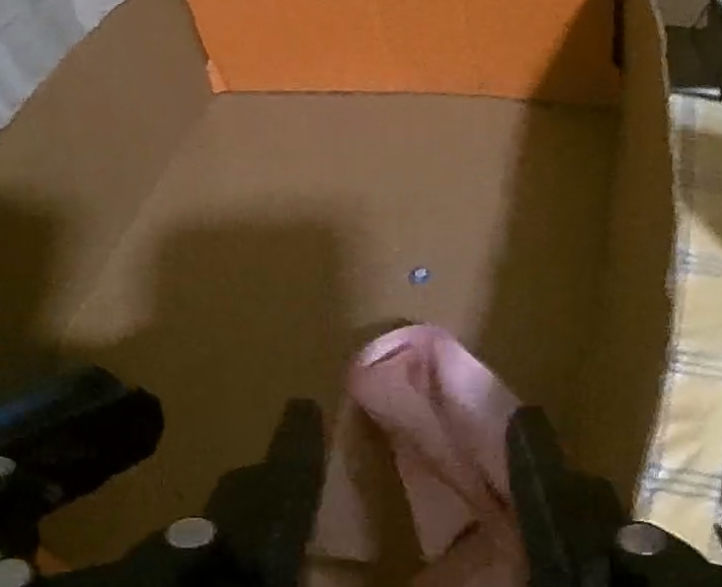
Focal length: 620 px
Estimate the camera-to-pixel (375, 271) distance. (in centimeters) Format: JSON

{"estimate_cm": 25.8}

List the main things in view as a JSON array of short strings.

["cardboard box", "pink cloth", "black gripper fingers", "small blue and white spot", "yellow checked fabric"]

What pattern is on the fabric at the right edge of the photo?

Dark crossing lines, like a check

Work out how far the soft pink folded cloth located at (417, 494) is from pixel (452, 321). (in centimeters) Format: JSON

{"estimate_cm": 7.1}

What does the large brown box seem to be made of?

It seems to be made of cardboard.

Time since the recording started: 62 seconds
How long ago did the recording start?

62 seconds ago

